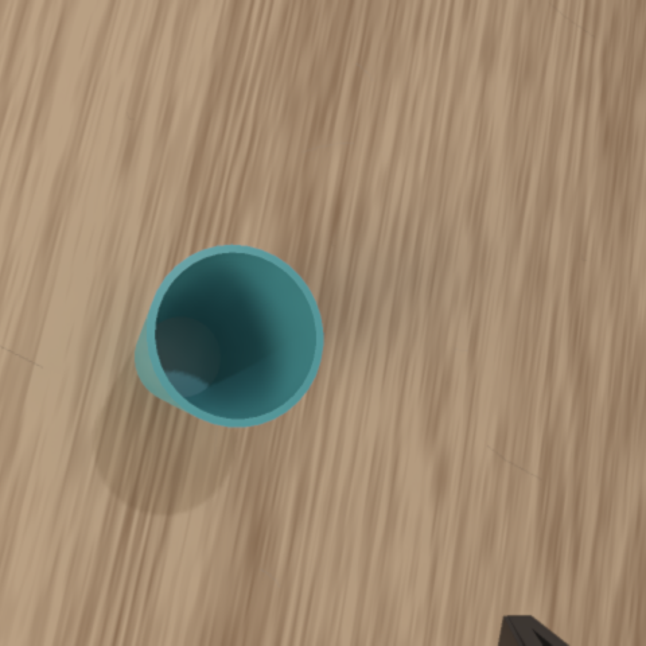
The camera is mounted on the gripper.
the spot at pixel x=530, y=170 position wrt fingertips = 202 mm to the right; 34 mm up; 342 mm forward
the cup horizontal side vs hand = Right
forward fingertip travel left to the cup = 227 mm
